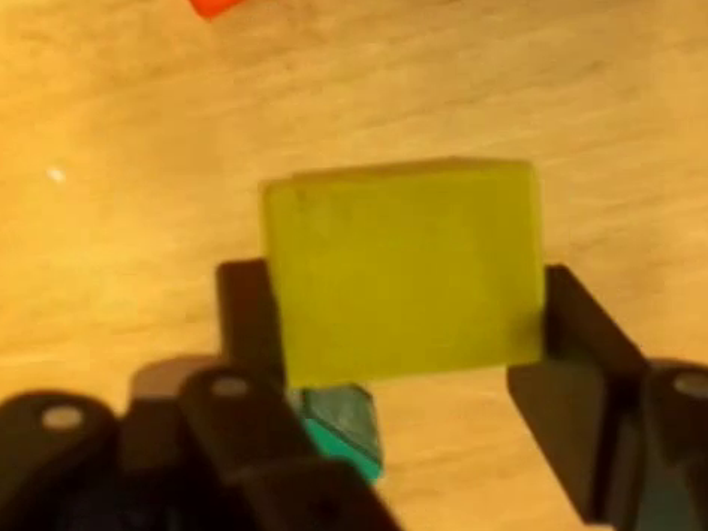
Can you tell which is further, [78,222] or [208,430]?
[78,222]

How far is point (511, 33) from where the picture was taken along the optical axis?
29.5 centimetres

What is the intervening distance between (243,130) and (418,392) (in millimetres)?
110

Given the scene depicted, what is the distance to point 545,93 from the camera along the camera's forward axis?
0.30m

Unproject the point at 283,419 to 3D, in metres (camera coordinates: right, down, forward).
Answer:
(-0.008, 0.017, 0.119)

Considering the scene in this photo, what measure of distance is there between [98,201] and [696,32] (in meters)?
0.17

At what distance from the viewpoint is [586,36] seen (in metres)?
0.30

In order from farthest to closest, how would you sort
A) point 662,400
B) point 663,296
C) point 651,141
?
point 663,296 → point 651,141 → point 662,400

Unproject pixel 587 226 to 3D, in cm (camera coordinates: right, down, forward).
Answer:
(6.7, -1.1, 33.0)

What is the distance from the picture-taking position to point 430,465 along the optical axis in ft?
1.25

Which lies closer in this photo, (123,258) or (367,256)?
(367,256)

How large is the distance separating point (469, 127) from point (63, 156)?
0.11 meters

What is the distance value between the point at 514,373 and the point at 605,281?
6.96 inches

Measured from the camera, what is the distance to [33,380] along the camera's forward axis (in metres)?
0.34

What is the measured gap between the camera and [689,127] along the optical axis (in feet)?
1.03

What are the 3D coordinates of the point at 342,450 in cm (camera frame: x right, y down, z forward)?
(-0.4, 5.4, 32.5)

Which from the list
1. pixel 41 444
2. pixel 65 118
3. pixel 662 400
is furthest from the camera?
pixel 65 118

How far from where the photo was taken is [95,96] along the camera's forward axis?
293 millimetres

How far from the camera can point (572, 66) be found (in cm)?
30.1

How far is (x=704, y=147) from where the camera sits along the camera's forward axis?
1.046ft

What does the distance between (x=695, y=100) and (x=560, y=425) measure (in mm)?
180

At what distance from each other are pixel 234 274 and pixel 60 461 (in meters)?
0.06

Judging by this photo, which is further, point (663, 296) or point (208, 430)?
point (663, 296)
